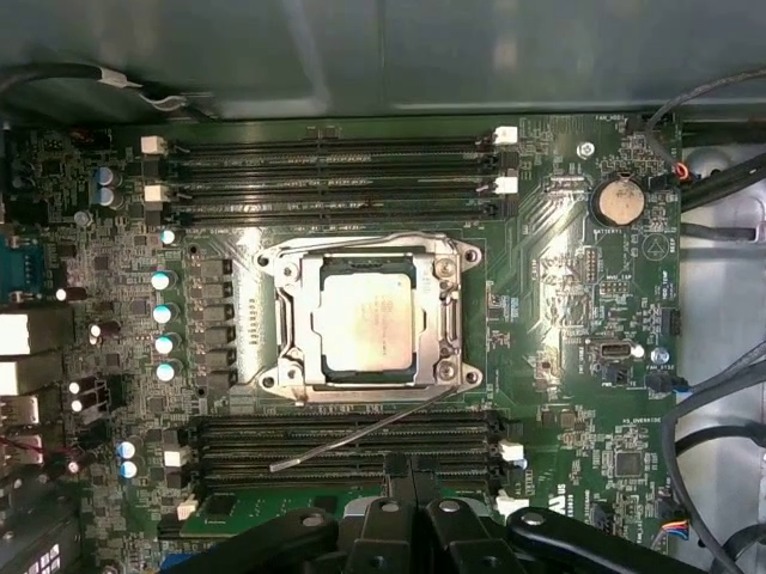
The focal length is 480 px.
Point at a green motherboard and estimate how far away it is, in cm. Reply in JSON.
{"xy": [567, 317], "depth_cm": 21.8}
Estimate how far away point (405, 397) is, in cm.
21.9
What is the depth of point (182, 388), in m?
0.221
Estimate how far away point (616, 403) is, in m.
0.221
